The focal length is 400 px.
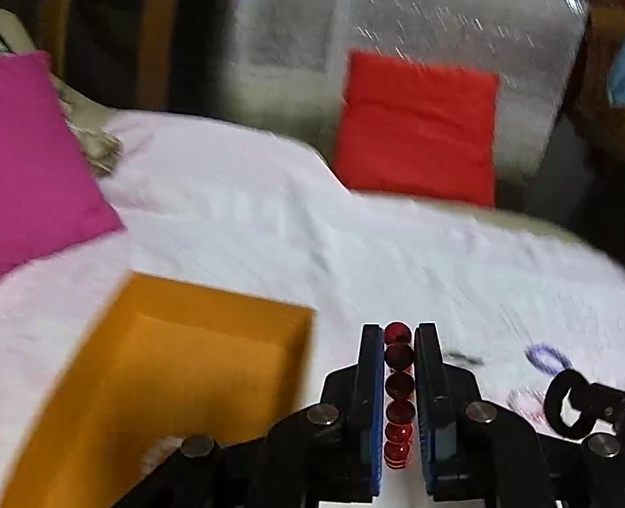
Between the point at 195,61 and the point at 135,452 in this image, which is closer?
the point at 135,452

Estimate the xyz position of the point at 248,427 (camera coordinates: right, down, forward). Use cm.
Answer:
(-6.0, 15.0, 32.5)

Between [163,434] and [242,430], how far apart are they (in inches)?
2.80

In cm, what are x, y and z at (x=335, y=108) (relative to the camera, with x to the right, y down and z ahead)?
(5.6, -40.7, 107.7)

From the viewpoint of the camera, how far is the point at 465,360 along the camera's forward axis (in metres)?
0.411

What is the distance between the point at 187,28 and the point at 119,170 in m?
0.509

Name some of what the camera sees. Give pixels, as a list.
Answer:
- red round-bead bracelet (398,395)

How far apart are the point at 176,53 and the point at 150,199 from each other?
48.8 cm

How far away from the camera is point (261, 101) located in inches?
43.15

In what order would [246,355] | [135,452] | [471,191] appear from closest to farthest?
[135,452]
[246,355]
[471,191]

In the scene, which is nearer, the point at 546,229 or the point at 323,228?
the point at 323,228

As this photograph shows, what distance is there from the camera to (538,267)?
23.84 inches

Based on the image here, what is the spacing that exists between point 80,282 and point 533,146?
1155 millimetres

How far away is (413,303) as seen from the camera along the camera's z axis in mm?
499

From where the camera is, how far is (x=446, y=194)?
0.888m

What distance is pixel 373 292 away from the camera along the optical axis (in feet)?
1.675

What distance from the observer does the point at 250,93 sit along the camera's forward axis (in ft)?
3.566

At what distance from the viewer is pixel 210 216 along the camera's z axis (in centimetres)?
65.3
